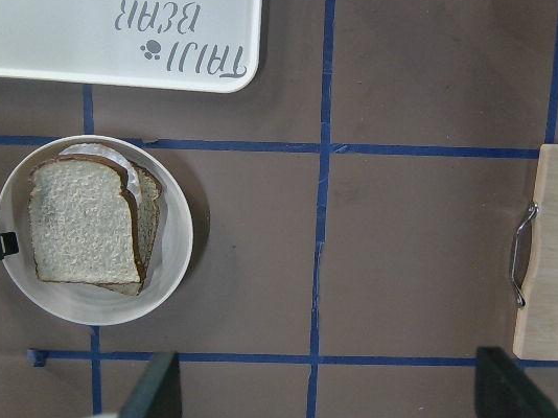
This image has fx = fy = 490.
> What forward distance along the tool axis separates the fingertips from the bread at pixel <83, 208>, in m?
About 0.305 m.
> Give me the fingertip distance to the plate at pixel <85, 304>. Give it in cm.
About 42.6 cm.
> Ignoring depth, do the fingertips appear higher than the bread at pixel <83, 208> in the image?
No.
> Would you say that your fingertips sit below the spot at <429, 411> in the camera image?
No.
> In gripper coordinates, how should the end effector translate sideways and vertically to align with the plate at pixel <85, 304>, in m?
Left by 0.228 m / down by 0.108 m.
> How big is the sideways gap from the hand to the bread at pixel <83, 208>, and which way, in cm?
Left by 20.9 cm.
